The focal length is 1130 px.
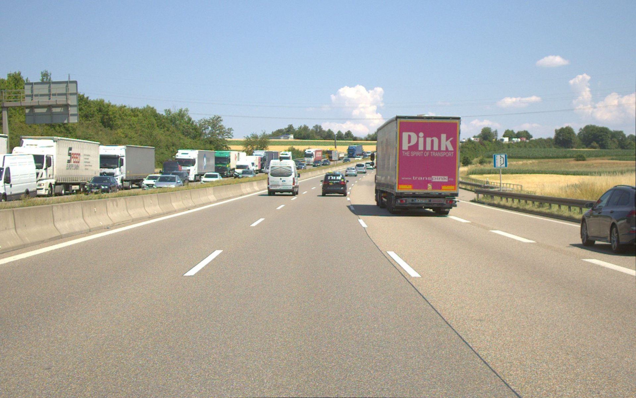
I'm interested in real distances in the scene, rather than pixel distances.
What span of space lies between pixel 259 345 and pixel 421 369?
5.93ft

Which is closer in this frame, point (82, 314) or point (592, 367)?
point (592, 367)

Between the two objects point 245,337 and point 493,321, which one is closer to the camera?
point 245,337

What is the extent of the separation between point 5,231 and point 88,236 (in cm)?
511

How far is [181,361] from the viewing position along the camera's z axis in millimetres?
9551

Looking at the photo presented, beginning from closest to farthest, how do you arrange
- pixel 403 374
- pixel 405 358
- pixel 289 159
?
pixel 403 374 → pixel 405 358 → pixel 289 159

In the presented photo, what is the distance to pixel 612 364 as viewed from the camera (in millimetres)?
9693

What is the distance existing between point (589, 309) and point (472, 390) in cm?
578

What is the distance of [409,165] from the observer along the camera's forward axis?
144 ft

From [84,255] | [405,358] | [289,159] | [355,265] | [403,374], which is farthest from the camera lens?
[289,159]

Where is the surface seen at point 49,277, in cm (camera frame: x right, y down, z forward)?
(-399, 123, 1699)

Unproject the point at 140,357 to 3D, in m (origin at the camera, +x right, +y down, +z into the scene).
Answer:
(-1.50, 1.38, 9.73)

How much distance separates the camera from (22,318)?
40.0 ft

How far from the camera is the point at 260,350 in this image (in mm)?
10087

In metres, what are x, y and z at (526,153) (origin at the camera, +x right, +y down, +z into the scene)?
(12.89, -2.53, 69.56)

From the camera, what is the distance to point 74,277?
56.1 feet

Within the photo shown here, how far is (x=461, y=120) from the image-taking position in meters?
44.0

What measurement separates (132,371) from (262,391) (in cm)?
136

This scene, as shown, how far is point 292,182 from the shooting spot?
258 feet

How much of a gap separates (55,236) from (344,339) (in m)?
16.2

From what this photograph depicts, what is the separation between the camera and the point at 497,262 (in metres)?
21.1

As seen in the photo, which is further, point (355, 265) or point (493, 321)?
point (355, 265)

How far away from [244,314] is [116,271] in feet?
19.0
